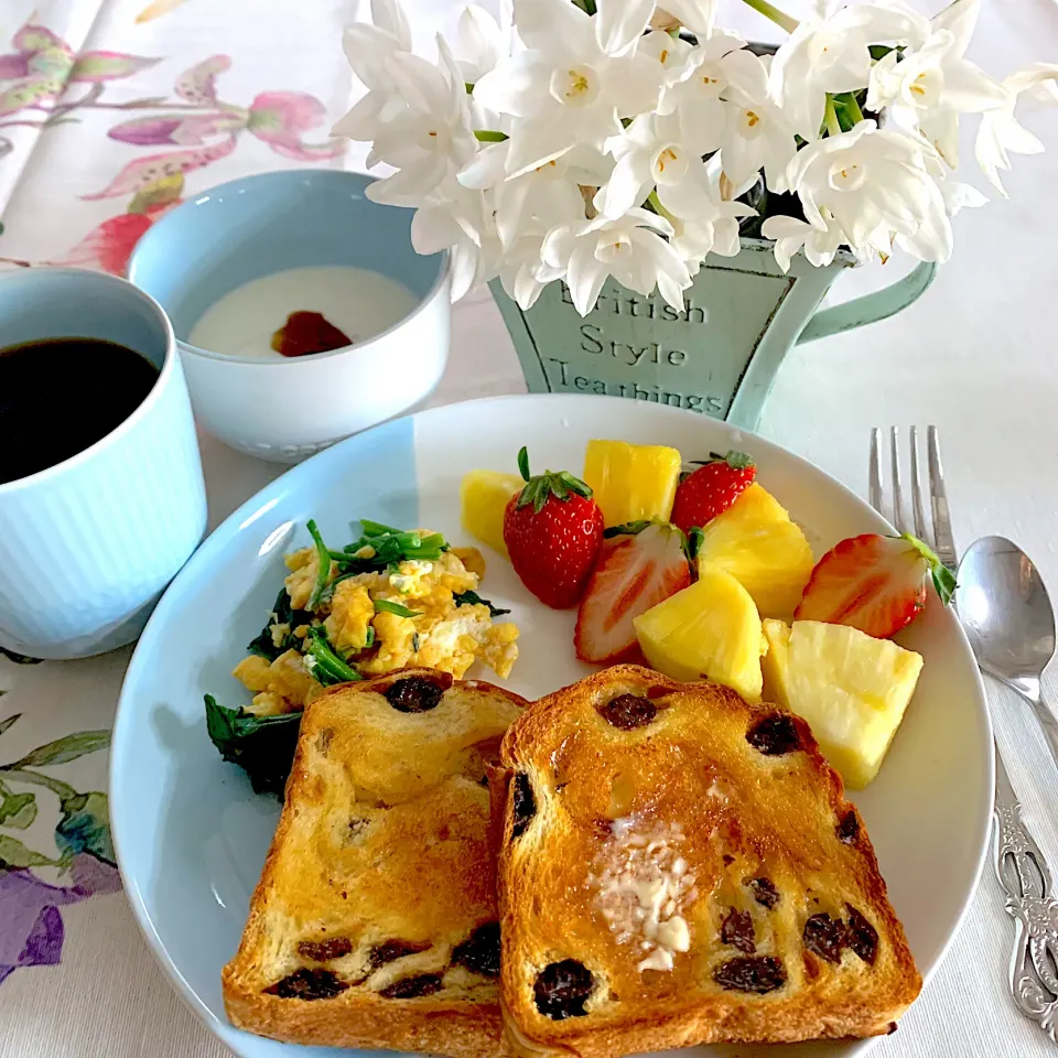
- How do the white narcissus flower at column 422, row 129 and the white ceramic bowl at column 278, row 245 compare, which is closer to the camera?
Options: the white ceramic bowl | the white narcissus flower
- the white narcissus flower
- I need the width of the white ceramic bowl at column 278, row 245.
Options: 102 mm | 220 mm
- 102 mm
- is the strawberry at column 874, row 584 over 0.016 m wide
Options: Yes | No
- Yes
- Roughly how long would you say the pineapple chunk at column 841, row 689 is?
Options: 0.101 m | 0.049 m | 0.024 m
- 0.049 m
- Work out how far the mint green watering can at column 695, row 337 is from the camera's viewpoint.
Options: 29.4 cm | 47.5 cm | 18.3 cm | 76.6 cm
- 47.5 cm
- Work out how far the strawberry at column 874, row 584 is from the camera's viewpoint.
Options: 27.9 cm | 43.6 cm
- 43.6 cm
